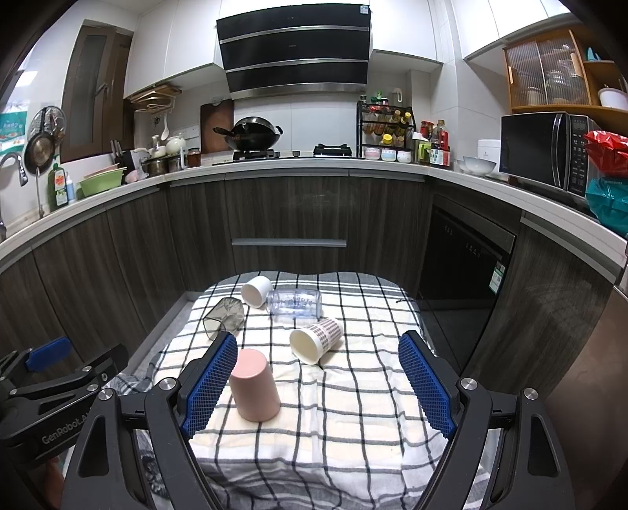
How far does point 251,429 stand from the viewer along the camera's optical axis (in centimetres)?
30.3

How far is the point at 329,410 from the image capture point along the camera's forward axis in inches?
13.45

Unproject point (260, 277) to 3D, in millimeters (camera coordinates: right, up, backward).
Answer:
(-148, -21, -619)

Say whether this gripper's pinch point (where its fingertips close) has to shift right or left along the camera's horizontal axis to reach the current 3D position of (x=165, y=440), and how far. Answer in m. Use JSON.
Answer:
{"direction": "left", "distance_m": 0.046}

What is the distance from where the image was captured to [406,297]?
2.100 ft

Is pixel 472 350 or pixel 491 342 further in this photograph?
pixel 472 350

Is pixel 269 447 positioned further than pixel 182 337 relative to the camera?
No

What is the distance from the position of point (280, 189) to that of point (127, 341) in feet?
3.38

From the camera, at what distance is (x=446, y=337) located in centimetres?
87.2

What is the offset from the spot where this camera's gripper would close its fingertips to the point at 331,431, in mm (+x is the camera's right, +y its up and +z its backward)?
(19, -208, -178)

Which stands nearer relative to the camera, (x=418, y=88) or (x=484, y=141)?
(x=484, y=141)

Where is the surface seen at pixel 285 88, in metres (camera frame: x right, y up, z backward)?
(-0.208, 1.163, -1.220)

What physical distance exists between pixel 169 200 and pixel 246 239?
516mm

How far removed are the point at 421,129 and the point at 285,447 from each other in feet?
5.21

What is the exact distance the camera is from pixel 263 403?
12.03 inches

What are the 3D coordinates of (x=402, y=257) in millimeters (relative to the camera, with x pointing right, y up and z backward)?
(437, 60, -1195)

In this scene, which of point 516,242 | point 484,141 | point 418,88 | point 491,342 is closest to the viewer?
point 516,242

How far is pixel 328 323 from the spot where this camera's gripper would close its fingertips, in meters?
0.35

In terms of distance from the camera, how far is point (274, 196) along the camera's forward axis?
1.10 m

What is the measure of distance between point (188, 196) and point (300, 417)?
119.2cm

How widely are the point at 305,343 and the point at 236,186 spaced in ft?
3.03

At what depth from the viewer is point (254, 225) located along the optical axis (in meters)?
1.17

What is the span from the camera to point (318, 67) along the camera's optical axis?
1100 millimetres

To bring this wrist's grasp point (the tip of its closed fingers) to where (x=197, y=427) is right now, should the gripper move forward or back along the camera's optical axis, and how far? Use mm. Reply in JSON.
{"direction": "back", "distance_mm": 64}

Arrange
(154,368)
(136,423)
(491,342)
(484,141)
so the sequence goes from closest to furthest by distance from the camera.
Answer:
1. (136,423)
2. (154,368)
3. (491,342)
4. (484,141)

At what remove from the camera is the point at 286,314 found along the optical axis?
1.843 feet

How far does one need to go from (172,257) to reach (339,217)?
97.5 cm
